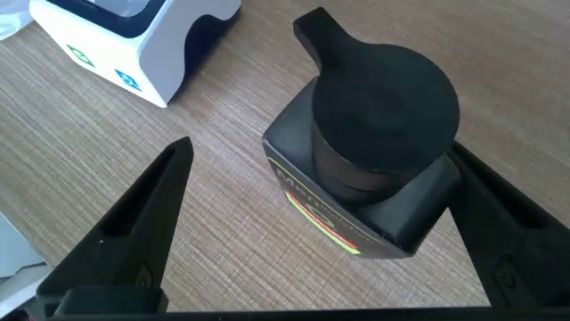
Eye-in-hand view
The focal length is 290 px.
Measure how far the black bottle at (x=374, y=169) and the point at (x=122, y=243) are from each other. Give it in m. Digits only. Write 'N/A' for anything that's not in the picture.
0.064
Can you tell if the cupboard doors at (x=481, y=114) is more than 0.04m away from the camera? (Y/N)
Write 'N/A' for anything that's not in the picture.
N/A
